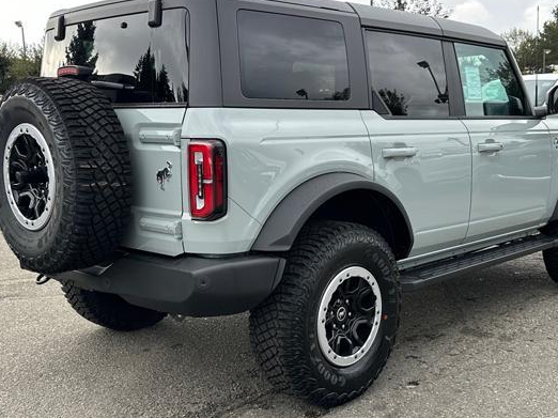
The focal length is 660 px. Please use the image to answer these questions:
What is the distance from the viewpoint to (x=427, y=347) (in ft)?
13.3

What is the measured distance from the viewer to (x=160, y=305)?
117 inches

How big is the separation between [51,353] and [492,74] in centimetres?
343

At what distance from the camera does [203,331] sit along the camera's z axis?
173 inches

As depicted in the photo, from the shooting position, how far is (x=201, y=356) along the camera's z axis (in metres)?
4.00

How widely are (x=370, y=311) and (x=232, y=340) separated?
3.86 ft

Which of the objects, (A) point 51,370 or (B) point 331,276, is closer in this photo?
(B) point 331,276

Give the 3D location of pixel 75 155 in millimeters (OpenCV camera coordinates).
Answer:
(-848, -223, 2795)

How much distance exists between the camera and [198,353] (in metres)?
4.05

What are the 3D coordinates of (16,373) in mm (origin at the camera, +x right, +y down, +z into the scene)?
(-1494, 939, 3817)

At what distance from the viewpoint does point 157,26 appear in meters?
3.06

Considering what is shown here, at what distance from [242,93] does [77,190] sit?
2.70 feet

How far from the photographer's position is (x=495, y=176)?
426 centimetres

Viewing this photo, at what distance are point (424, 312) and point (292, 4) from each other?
2491mm

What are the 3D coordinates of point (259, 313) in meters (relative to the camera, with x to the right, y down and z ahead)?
(-0.09, 0.49, 3.11)

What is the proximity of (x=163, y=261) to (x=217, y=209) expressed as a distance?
0.39 m

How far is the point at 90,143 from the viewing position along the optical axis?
2.85 metres

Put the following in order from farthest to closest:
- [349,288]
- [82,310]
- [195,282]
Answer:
[82,310], [349,288], [195,282]

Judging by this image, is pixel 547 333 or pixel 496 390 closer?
pixel 496 390

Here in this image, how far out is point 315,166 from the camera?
10.3 feet

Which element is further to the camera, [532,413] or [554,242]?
[554,242]

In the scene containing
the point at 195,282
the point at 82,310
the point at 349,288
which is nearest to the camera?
the point at 195,282

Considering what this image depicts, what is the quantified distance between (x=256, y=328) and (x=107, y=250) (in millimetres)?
769
